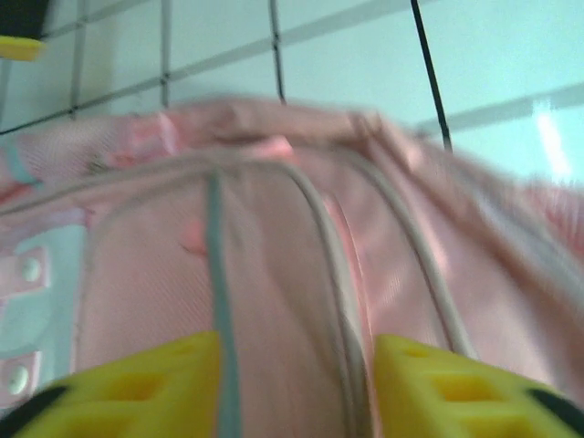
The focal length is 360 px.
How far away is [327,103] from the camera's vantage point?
9.66 inches

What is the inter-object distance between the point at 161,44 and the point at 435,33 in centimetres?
22.4

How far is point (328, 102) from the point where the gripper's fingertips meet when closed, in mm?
192

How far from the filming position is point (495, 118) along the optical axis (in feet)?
0.682

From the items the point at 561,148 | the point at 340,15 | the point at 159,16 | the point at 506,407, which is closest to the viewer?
the point at 506,407

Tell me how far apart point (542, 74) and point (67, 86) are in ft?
1.255

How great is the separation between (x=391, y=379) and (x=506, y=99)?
19.5cm

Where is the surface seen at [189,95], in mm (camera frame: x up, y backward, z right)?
(100, -287, -81)

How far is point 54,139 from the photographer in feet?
0.802

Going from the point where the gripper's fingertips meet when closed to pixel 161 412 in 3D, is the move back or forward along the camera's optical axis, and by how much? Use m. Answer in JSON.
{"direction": "back", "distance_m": 0.035}

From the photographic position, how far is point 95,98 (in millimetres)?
322

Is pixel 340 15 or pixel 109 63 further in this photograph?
pixel 109 63

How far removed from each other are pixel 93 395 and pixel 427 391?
0.060m

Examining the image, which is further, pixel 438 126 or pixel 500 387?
pixel 438 126

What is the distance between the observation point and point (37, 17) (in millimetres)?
182

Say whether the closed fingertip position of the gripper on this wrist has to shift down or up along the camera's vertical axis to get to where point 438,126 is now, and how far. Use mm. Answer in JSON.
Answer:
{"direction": "up", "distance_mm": 91}

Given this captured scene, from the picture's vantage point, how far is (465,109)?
214 mm

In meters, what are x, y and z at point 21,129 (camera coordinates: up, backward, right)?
(0.089, -0.344, -0.259)

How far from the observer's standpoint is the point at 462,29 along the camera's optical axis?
0.227 m

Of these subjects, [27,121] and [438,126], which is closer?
[438,126]

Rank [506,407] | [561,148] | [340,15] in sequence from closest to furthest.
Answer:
[506,407], [561,148], [340,15]

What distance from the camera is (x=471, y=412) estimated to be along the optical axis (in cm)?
5.9

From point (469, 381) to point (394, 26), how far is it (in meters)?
0.238

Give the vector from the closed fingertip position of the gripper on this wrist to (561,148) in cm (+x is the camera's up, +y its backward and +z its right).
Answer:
(7.4, -10.0, 14.5)

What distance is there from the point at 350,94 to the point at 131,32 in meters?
0.224

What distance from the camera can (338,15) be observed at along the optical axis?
258mm

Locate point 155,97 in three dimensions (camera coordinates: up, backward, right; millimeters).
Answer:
(103, -298, -112)
